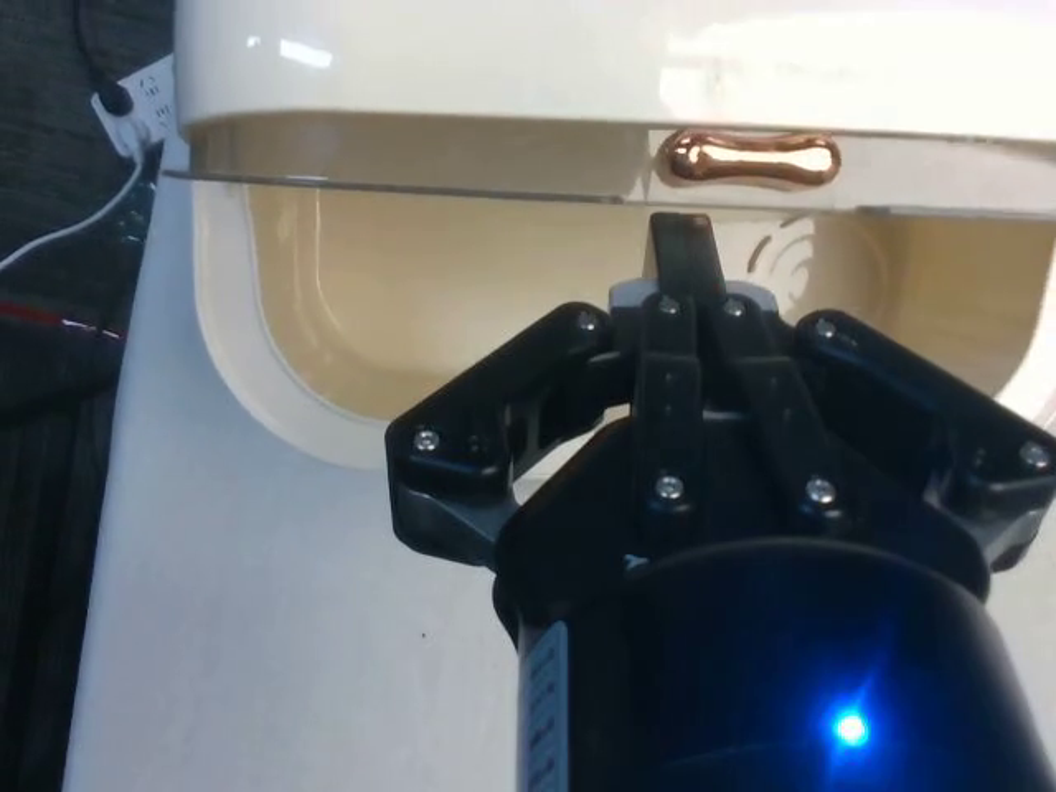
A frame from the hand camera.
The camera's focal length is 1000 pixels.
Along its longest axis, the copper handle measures 4.6 centimetres.
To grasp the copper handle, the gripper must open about 1.2 centimetres.
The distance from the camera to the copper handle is 25.5 centimetres.
